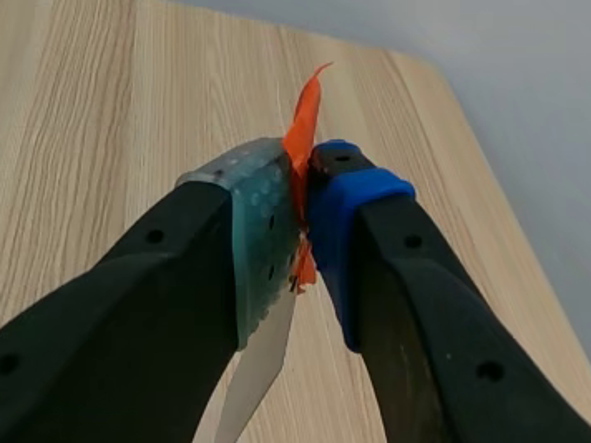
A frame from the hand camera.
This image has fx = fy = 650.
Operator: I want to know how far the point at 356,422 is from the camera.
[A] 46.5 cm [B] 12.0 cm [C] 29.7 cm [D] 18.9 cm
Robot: A
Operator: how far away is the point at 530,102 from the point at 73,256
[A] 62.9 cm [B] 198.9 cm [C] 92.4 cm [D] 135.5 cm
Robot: A
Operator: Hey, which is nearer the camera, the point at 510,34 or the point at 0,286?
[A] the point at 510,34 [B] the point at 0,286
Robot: B
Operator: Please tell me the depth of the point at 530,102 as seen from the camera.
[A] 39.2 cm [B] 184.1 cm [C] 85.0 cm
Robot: C
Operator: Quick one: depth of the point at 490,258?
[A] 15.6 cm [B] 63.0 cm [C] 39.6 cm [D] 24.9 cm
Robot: B
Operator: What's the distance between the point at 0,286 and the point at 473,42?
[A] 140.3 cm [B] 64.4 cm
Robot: B
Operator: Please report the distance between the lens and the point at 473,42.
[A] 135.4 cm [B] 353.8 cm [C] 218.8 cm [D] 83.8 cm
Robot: D
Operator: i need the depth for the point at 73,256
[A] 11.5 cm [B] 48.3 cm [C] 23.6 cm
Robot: B
